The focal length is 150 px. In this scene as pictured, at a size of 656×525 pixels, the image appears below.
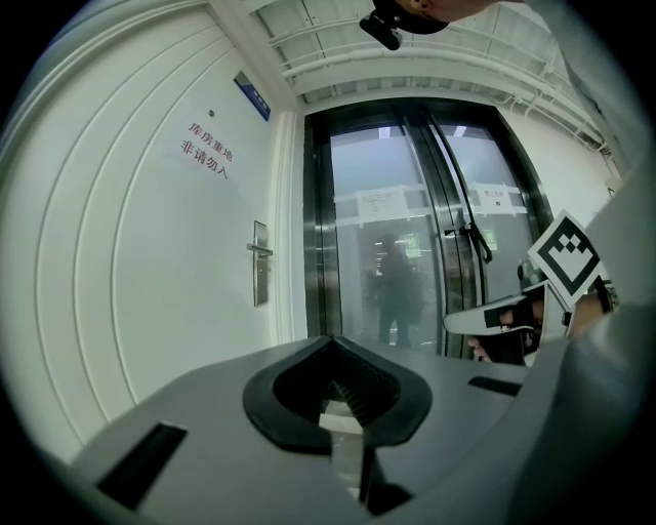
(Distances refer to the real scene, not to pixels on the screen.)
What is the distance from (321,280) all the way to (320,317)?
24.1cm

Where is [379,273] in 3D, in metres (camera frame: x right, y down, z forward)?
(0.315, 0.069, 0.920)

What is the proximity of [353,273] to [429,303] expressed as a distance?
50.5 centimetres

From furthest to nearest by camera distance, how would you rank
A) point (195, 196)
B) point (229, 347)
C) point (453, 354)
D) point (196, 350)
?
point (453, 354), point (229, 347), point (195, 196), point (196, 350)

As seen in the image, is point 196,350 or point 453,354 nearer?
point 196,350

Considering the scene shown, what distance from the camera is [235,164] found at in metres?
0.463

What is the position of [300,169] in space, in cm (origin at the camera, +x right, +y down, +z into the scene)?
(-18.1, -61.2, 92.9)

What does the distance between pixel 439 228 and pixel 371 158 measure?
695mm

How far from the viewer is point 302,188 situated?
3.133 ft

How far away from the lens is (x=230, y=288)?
1.460 feet

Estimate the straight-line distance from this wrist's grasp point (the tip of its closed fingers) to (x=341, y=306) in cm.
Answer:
88.9

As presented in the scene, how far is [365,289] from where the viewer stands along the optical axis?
93.5cm

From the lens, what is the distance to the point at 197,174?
327 mm

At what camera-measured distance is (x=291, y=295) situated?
702 mm

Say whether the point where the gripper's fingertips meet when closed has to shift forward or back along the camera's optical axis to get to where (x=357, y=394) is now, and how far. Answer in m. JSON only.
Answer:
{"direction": "back", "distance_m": 0.035}

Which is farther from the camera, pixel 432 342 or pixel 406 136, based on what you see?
pixel 406 136

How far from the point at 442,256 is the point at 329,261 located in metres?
0.708

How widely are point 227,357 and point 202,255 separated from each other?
312 millimetres

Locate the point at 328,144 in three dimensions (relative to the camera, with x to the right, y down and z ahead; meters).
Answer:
(0.002, -0.990, 1.116)

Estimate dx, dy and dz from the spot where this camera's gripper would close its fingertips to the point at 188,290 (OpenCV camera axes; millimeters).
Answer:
(-359, 19, 198)

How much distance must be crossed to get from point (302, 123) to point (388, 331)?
1.672 metres

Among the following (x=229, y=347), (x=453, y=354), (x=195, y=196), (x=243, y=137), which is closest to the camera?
(x=195, y=196)

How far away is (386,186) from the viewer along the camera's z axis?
95.8 cm

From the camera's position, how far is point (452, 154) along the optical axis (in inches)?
30.69

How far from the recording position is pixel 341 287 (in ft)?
3.208

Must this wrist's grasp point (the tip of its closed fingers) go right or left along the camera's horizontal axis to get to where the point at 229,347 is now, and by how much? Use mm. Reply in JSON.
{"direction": "left", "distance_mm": 316}

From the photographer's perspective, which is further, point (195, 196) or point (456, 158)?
point (456, 158)
